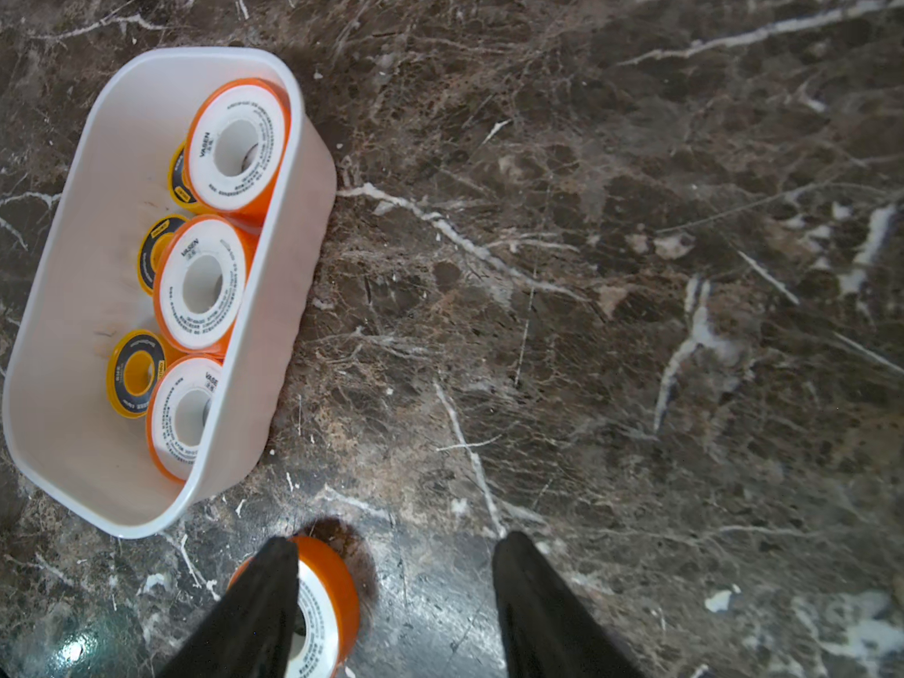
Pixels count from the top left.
the white storage box at (78, 448) width estimate (cm):
17
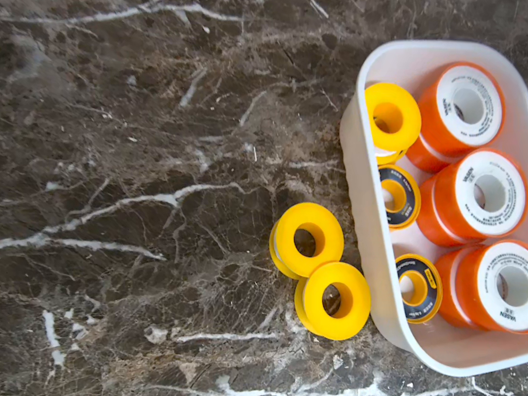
the plain yellow spool at (337, 274) width estimate (cm):
6
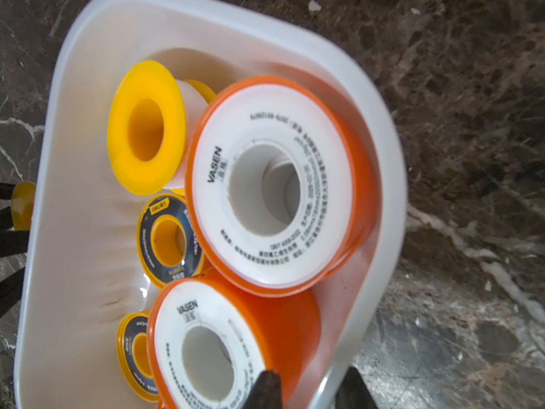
the orange-rimmed roll at (264, 230) width estimate (cm):
7
